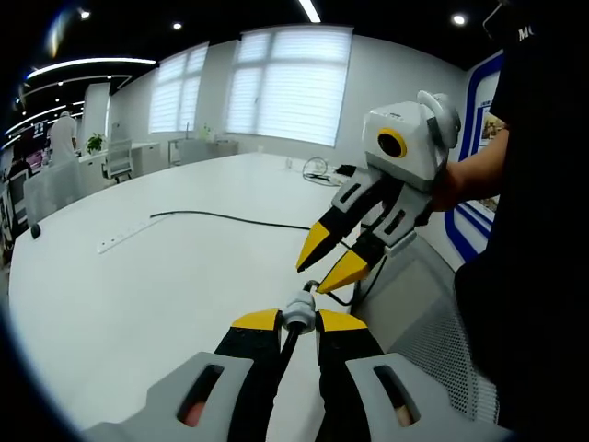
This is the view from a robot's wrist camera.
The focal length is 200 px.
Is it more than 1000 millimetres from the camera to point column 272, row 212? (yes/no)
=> no
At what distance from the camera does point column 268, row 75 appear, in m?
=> around 2.193 metres
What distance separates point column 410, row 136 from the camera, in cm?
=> around 11.7 centimetres
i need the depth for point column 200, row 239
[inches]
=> around 17.9 inches
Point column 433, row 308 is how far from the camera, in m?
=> around 0.206 metres
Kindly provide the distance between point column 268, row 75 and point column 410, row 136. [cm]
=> around 297.7 centimetres
